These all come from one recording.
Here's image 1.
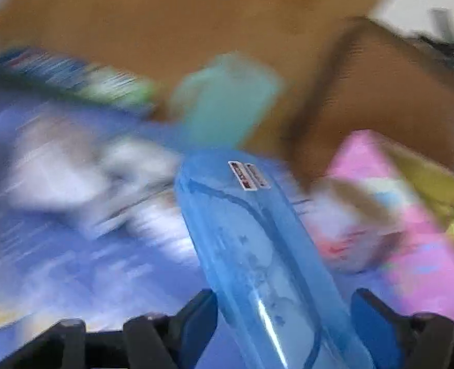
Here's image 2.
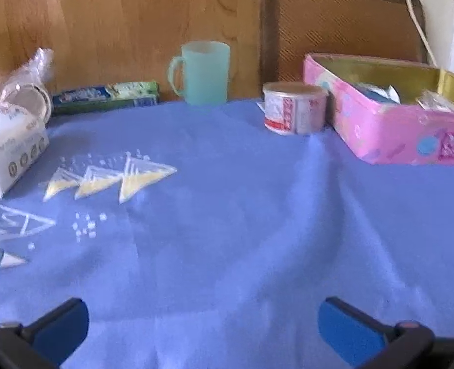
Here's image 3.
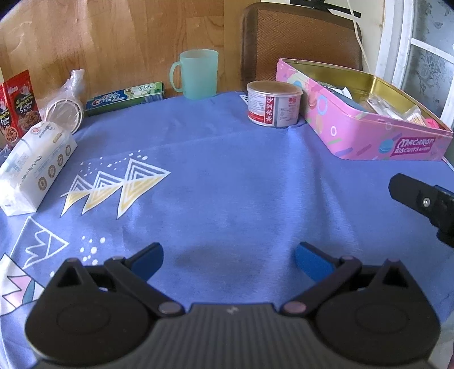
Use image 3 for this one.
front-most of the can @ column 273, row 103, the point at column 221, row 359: the point at column 221, row 359
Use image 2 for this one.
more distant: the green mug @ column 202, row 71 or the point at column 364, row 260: the green mug @ column 202, row 71
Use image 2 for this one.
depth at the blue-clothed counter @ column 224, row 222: 300 mm
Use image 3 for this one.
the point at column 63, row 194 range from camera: 207 mm
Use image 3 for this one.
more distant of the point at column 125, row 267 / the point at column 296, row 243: the point at column 296, row 243
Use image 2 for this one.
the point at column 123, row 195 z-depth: 339 mm
